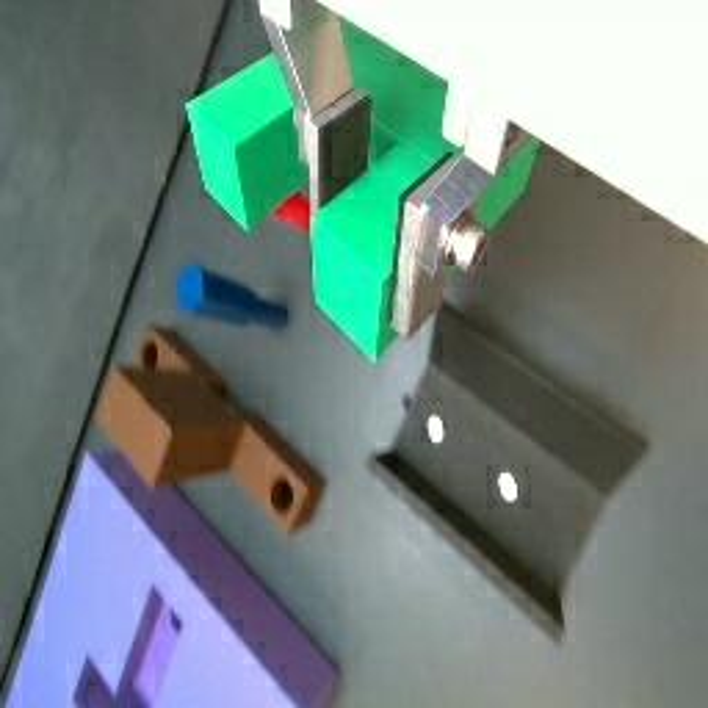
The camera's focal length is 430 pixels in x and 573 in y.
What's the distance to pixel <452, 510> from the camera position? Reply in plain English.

10.3 inches, roughly.

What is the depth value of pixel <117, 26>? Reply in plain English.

Roughly 13.8 inches from the viewpoint.

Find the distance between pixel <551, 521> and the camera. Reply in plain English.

Pixel <551, 521> sits about 10.1 inches away.

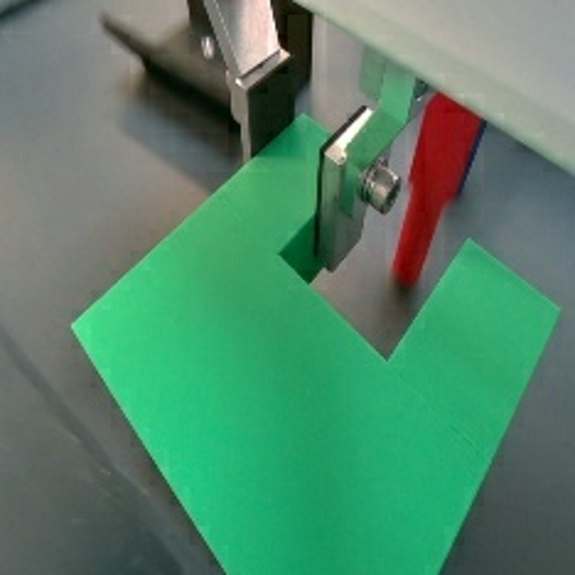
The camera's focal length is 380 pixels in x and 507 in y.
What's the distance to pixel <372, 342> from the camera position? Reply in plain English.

7.3 inches, roughly.

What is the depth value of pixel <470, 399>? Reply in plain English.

Roughly 4.1 inches from the viewpoint.

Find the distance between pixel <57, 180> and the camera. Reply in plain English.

Pixel <57, 180> sits about 9.5 inches away.

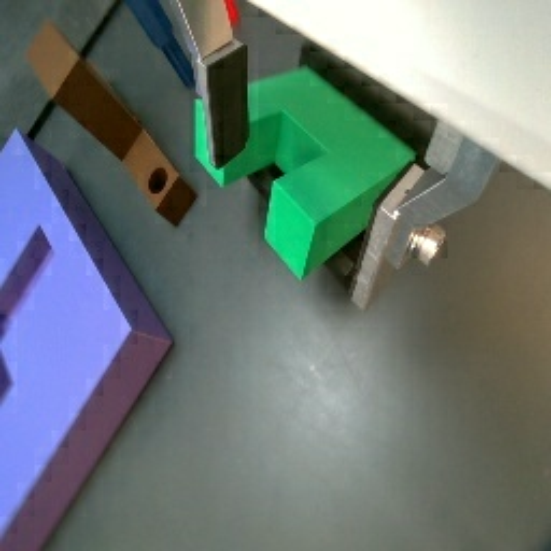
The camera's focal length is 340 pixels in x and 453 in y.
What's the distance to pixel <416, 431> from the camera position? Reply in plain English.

8.3 inches, roughly.

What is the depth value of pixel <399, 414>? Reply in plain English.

Roughly 8.5 inches from the viewpoint.

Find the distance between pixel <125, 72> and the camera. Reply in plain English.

Pixel <125, 72> sits about 14.8 inches away.

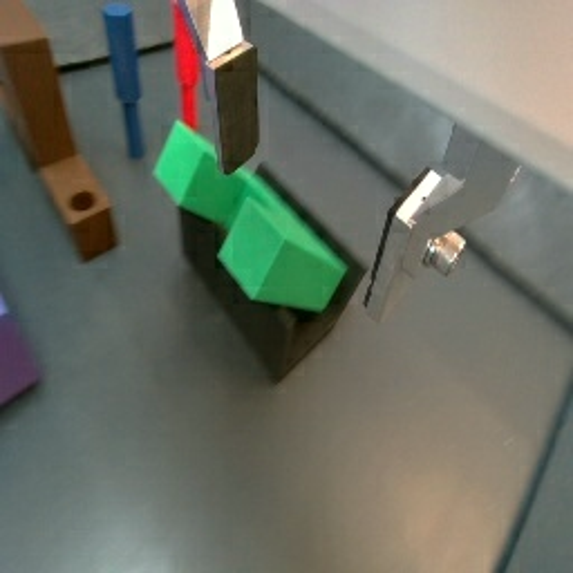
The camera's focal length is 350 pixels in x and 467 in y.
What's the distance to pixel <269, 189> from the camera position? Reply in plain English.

11.9 inches, roughly.

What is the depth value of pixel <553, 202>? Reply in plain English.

Roughly 12.6 inches from the viewpoint.

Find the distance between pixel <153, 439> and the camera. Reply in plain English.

Pixel <153, 439> sits about 8.2 inches away.

